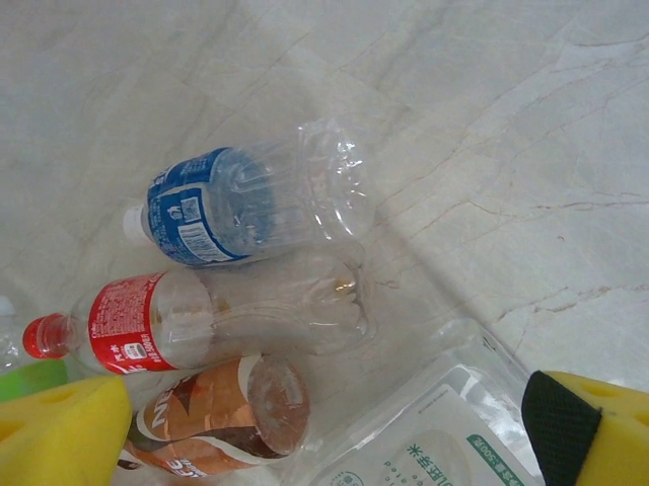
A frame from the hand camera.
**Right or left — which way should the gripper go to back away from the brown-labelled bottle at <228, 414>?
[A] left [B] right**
[B]

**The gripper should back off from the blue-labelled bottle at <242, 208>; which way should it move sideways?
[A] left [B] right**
[B]

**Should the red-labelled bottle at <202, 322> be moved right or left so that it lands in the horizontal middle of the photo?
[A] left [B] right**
[B]

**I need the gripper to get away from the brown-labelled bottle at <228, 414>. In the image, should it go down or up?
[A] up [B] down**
[A]

